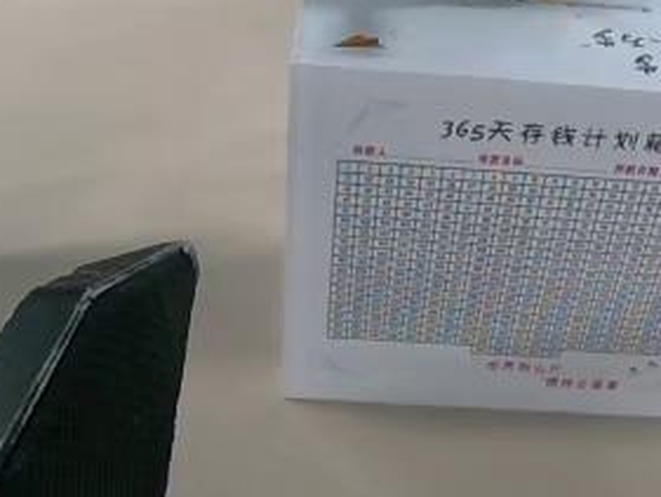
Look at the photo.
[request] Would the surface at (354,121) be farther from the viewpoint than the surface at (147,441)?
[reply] yep
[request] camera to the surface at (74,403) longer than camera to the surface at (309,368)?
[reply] nope
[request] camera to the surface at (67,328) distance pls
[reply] roughly 7 cm
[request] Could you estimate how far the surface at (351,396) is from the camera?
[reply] roughly 34 cm
